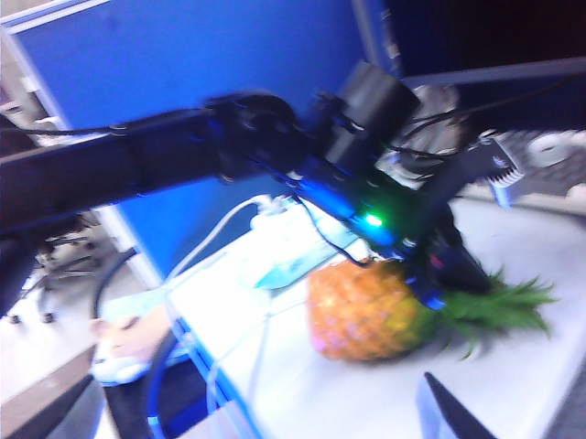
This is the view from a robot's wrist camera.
### Which way should the end effector shift to line up with the pineapple at (x=366, y=311), left or right? Tell me briefly.
Right, I think.

